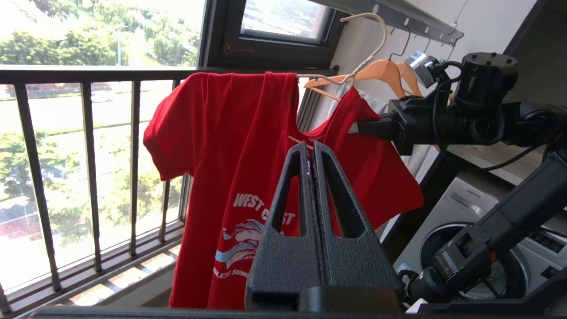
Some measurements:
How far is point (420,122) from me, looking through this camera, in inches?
It's about 15.7 inches away.

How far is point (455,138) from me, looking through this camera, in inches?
It's about 15.8 inches away.

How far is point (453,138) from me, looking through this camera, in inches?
It's about 15.8 inches away.

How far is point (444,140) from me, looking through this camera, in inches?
It's about 15.9 inches away.

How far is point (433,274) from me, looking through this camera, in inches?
It's about 26.8 inches away.

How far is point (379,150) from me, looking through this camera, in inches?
It's about 17.3 inches away.

